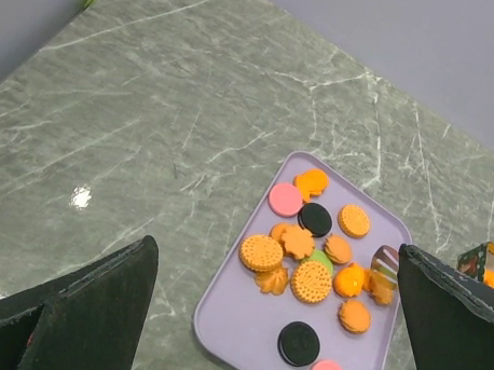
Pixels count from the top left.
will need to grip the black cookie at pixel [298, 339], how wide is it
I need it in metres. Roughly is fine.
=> Around 0.05 metres, I'd say.
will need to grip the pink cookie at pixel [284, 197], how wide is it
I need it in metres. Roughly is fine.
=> Around 0.04 metres, I'd say.
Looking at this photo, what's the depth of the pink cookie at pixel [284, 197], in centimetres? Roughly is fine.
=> Roughly 53 centimetres from the viewpoint.
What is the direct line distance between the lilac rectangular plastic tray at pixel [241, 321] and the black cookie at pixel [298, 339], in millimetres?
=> Close to 63 millimetres.
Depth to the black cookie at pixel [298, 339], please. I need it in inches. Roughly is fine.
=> Approximately 18 inches.
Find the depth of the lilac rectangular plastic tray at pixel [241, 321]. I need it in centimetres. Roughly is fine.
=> I'd estimate 44 centimetres.
